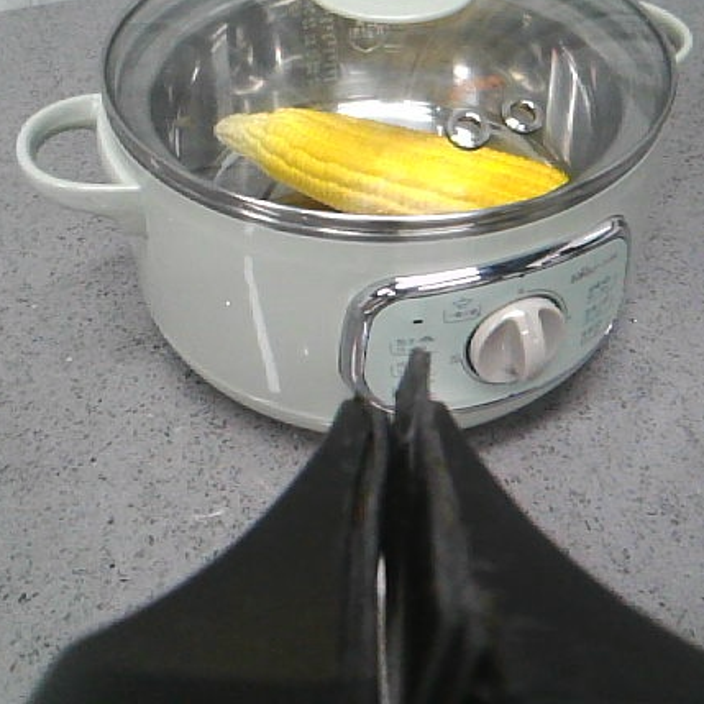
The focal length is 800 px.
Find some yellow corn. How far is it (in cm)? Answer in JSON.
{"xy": [361, 166], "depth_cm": 36.2}
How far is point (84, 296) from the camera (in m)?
0.427
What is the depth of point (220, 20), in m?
0.381
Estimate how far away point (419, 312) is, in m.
0.277
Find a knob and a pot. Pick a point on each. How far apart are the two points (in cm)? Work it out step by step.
Knob: at (519, 338), depth ≈ 28.8 cm
Pot: at (299, 306), depth ≈ 28.7 cm
Offset across the image ≈ 8.0 cm
Depth offset = 28.8 - 28.7 = 0.1 cm
Total distance = √(offset across the image² + depth offset²) = √(8.0² + 0.1²) = 8.0 cm
